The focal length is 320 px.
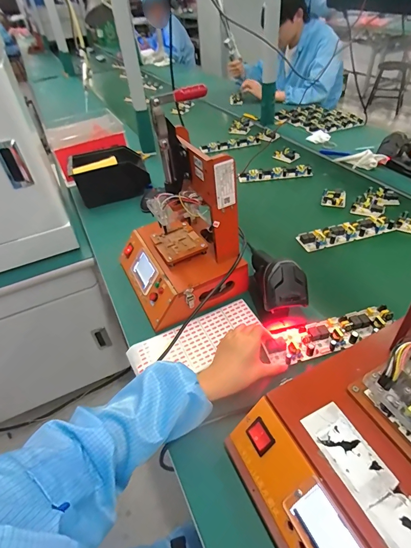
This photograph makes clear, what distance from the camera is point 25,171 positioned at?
2.581 ft

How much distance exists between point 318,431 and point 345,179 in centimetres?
85.0

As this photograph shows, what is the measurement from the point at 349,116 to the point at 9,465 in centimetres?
155.3

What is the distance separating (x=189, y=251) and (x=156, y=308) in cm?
13.2

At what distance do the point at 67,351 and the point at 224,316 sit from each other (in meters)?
0.722

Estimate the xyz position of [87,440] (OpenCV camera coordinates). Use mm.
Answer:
(-148, 210, 404)

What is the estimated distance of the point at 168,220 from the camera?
1.946 ft

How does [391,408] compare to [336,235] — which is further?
[336,235]

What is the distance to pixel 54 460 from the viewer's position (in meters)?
0.345

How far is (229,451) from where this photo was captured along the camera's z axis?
0.430 meters

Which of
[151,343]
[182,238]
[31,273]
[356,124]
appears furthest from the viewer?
[356,124]

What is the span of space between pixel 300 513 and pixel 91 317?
883 millimetres

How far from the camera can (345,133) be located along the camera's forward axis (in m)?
1.245

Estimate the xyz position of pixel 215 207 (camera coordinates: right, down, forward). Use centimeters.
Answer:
(1.8, -11.5, 55.1)

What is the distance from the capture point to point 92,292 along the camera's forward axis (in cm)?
101.6

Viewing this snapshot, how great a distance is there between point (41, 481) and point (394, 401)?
0.375 metres

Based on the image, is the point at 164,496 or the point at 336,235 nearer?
the point at 336,235

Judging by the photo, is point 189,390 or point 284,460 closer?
point 284,460

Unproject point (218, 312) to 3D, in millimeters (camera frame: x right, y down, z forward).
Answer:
(26, 76, 639)

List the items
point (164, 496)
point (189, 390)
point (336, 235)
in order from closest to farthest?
point (189, 390) → point (336, 235) → point (164, 496)

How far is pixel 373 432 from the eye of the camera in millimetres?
363

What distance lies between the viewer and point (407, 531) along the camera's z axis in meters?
0.301

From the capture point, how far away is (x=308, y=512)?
1.127 feet
